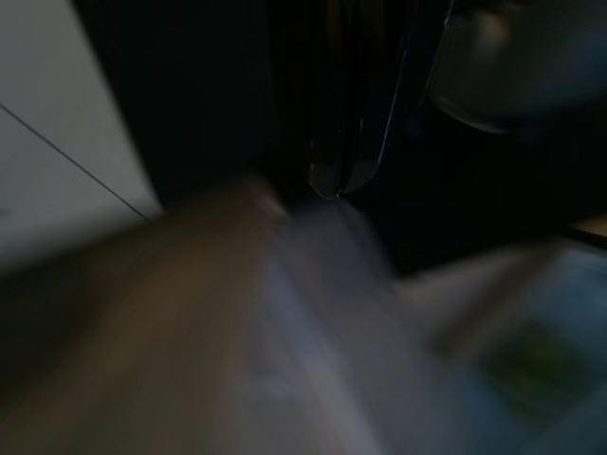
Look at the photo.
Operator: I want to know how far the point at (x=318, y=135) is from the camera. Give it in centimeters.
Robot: 7.7cm.
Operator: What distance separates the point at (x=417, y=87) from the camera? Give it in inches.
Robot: 2.7in.
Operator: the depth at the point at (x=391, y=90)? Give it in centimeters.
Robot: 6.8cm.
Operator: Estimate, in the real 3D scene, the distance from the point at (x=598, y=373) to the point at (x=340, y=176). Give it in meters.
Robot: 0.969m.
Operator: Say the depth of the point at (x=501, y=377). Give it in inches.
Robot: 32.9in.
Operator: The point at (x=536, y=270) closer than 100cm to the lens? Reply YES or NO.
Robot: YES.
